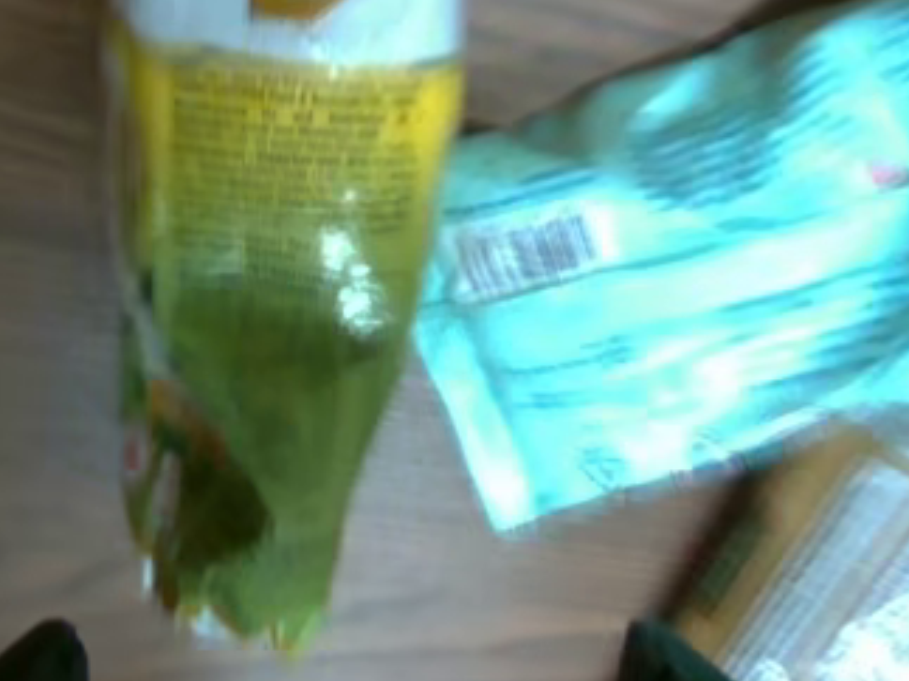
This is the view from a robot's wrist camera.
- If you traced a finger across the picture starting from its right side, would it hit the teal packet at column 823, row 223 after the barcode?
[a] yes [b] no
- b
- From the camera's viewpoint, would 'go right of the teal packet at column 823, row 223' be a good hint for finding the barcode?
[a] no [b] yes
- a
